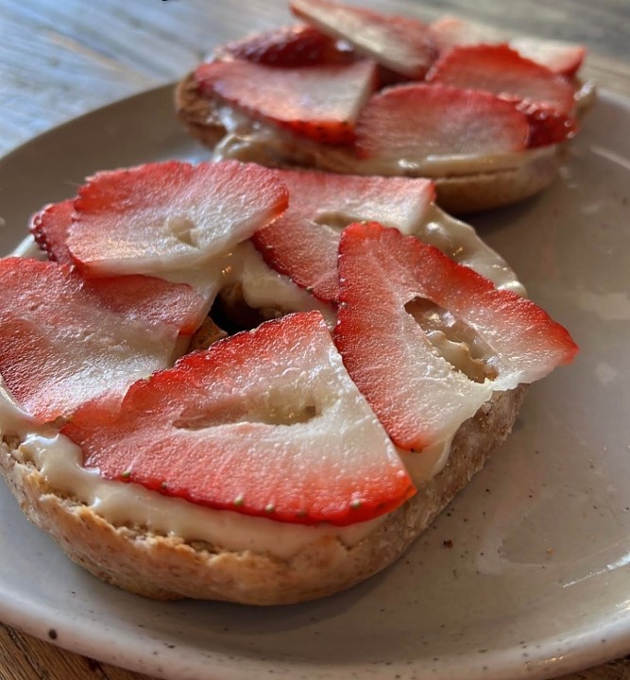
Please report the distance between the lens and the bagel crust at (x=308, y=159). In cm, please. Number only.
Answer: 25.1
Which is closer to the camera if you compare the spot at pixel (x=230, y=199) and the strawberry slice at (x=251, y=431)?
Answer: strawberry slice at (x=251, y=431)
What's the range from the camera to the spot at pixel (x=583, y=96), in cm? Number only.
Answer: 26.8
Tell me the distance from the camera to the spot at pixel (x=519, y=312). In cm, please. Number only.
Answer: 20.0
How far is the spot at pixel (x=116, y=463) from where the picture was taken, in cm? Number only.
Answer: 18.0
